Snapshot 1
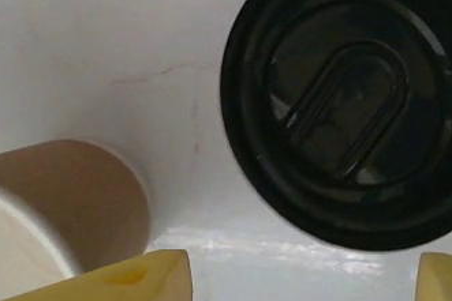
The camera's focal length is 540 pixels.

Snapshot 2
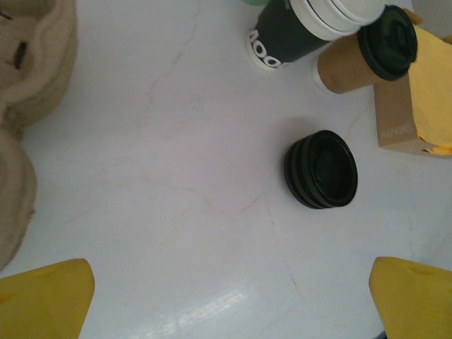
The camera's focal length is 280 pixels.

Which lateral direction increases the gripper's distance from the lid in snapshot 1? Left.
